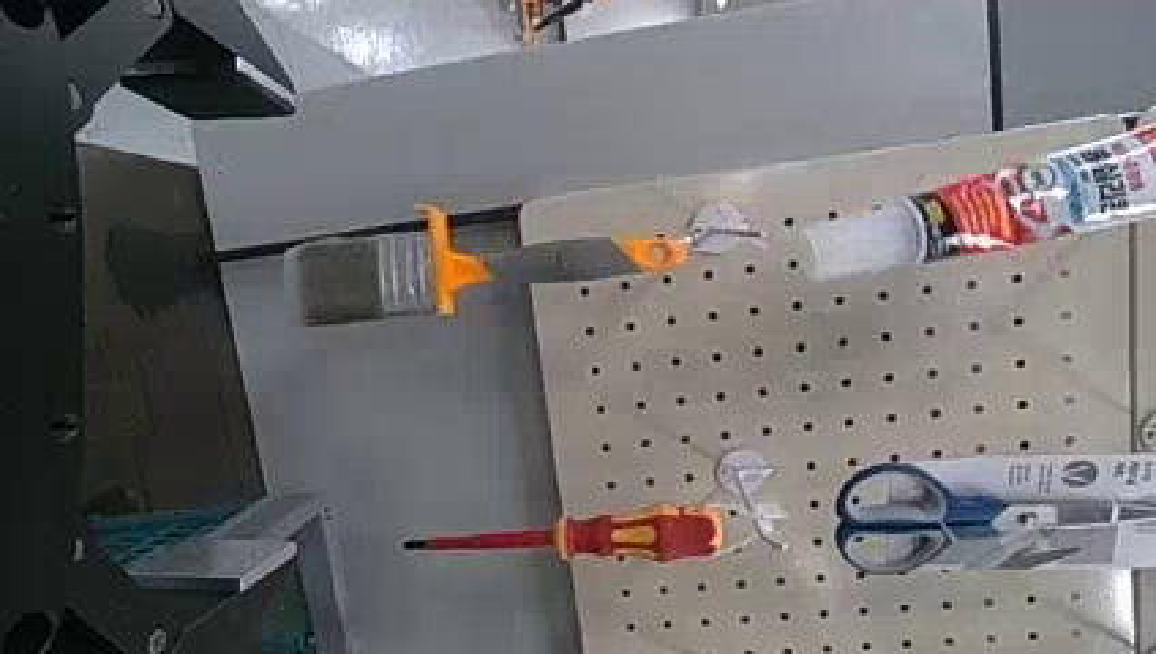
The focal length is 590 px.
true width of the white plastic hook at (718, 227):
3.2 centimetres
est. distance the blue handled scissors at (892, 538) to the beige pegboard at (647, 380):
18.1 centimetres
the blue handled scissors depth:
35.1 centimetres
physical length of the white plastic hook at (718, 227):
4.5 centimetres
